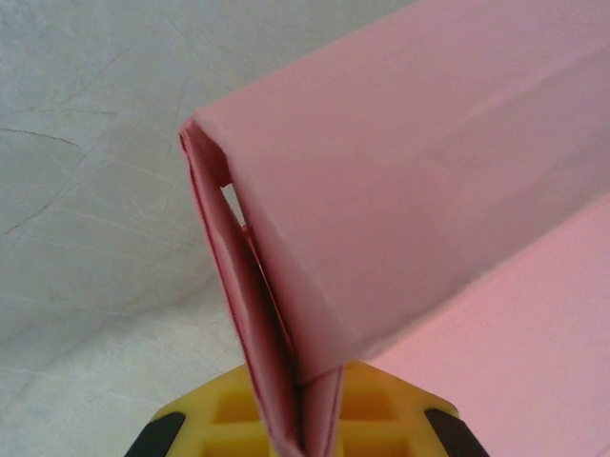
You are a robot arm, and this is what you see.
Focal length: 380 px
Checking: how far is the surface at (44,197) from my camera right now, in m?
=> Depth: 0.128 m.
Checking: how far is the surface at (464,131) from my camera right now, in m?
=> Depth: 0.154 m.
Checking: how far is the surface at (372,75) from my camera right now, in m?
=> Depth: 0.148 m.
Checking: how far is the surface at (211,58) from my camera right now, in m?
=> Depth: 0.141 m.
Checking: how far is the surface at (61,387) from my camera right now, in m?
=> Depth: 0.128 m.
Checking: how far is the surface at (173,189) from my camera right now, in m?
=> Depth: 0.137 m.
